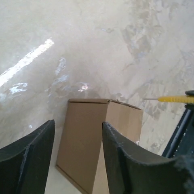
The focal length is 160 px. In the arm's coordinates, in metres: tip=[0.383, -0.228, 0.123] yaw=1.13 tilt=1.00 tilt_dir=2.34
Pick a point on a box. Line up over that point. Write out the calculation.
Box: at (84, 137)
Where the gripper would land: (45, 117)
Offset right in the picture ≈ 0.032 m
Offset up in the picture ≈ -0.023 m
Picture right, in the arm's axes = (cos(yaw), sin(yaw)) = (cos(1.13), sin(1.13)) = (0.427, 0.904)
Picture up, in the arm's axes = (-sin(yaw), cos(yaw)) = (-0.904, 0.427)
Move = offset right * picture right + offset up * picture up = 0.032 * (0.427, 0.904) + (-0.023) * (-0.904, 0.427) = (0.034, 0.019) m
New position = tip + move = (0.383, -0.228) + (0.034, 0.019) = (0.417, -0.209) m
Distance to move = sqrt(0.034^2 + 0.019^2) = 0.039 m
Already lined up (within 0.02 m)? 0.039 >= 0.02, so no
